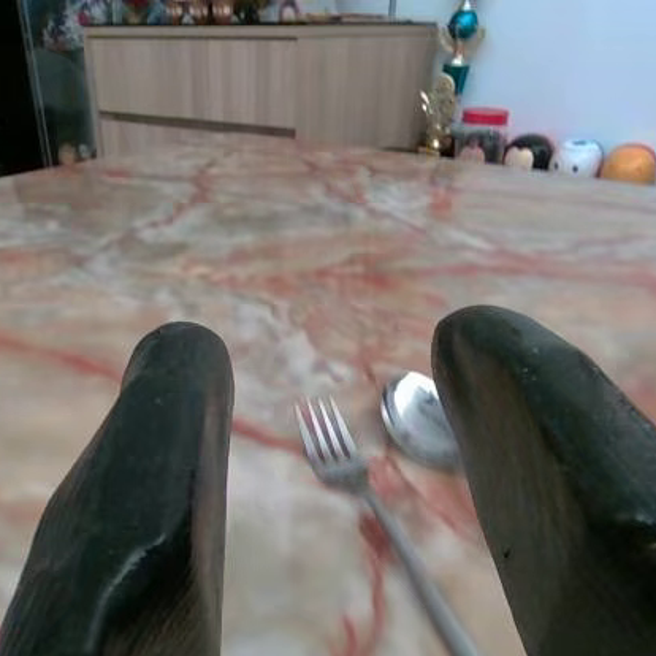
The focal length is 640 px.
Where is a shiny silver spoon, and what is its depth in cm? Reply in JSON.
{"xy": [417, 423], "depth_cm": 29.9}
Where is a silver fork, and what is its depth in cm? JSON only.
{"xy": [339, 466], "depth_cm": 29.7}
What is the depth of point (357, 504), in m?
0.278
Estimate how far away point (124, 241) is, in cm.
59.6
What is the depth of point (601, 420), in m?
0.067
